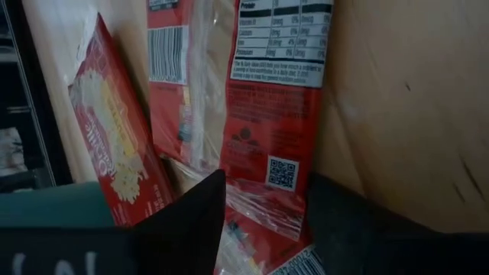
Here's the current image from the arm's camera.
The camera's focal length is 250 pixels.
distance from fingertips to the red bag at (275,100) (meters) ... 0.04
